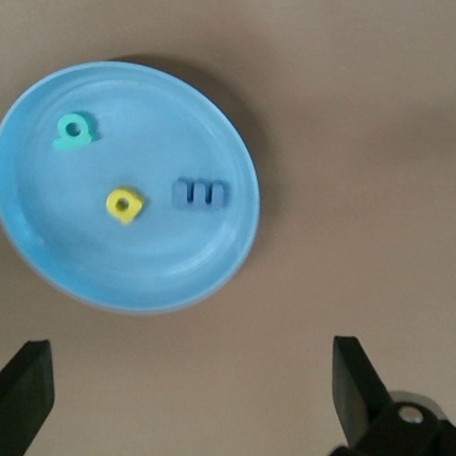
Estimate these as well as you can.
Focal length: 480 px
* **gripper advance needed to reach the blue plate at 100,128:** 189 mm
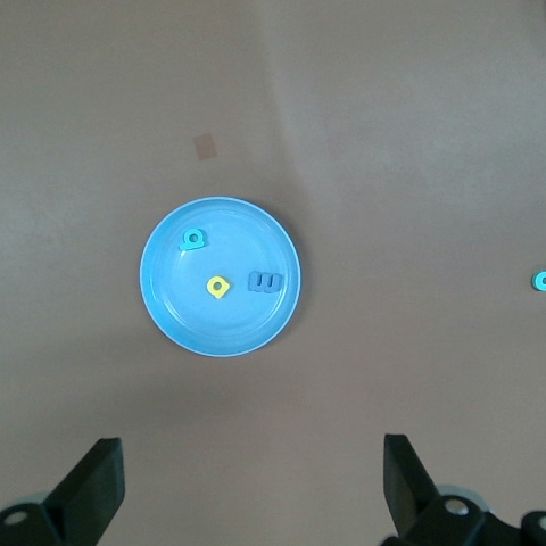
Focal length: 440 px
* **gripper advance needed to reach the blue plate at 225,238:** 398 mm
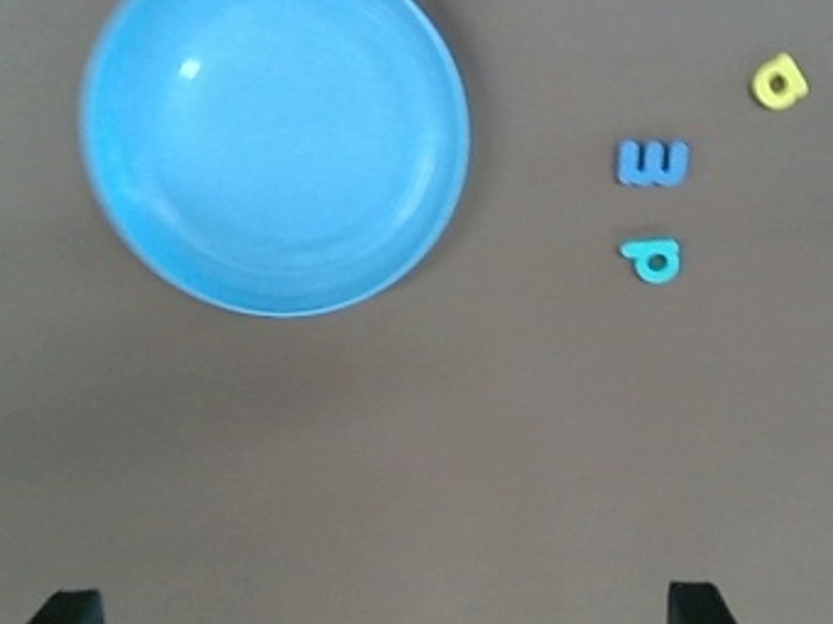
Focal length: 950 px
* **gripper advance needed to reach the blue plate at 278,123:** 356 mm
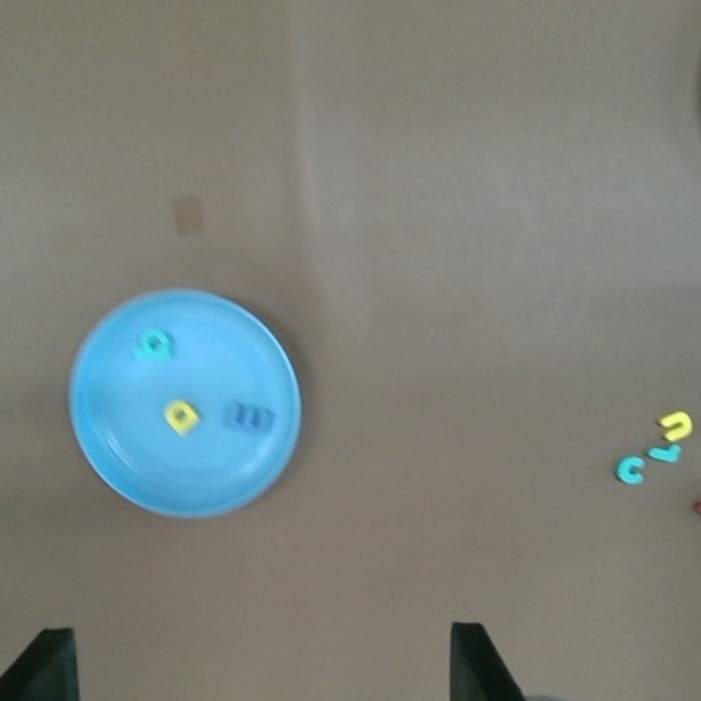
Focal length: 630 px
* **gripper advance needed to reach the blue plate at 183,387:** 404 mm
